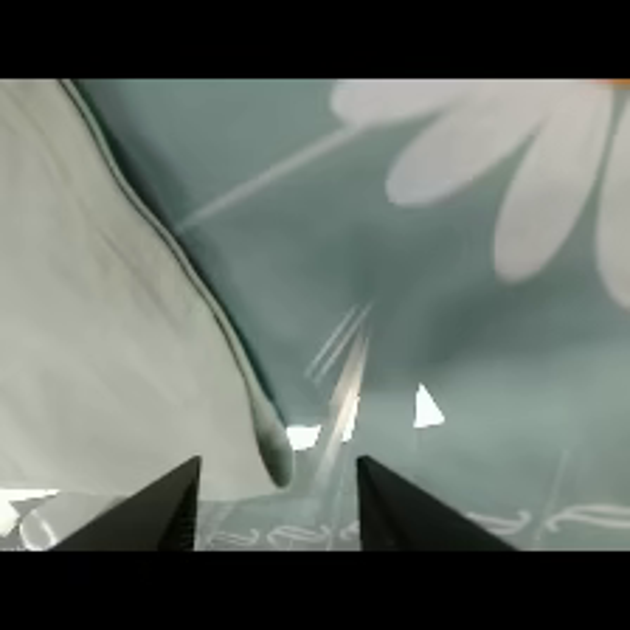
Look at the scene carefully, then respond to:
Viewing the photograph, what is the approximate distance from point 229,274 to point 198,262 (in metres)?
0.010

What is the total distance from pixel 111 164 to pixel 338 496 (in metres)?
0.133

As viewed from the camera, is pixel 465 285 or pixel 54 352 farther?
pixel 54 352

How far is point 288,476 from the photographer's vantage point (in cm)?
23.3

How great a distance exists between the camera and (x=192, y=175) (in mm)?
170

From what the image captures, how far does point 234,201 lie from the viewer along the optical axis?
169 mm

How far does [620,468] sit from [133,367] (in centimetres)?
15.6

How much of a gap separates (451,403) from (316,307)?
46mm

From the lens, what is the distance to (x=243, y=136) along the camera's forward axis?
15.7cm

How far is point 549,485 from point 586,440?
21mm

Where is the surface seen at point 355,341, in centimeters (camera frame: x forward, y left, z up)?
(18.0, -2.3, 0.2)

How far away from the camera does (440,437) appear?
18.9 cm

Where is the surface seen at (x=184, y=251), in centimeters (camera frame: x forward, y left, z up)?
(18.8, 2.6, 2.9)

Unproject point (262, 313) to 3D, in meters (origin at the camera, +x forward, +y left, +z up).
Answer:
(0.189, 0.003, 0.011)

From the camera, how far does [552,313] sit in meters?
0.149

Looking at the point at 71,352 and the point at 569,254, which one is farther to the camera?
the point at 71,352

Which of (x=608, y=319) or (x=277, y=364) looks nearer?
(x=608, y=319)

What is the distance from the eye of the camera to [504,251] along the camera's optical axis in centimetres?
14.5

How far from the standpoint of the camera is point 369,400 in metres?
0.192

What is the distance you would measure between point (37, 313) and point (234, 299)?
0.087 meters

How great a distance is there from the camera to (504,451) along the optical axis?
0.594 feet
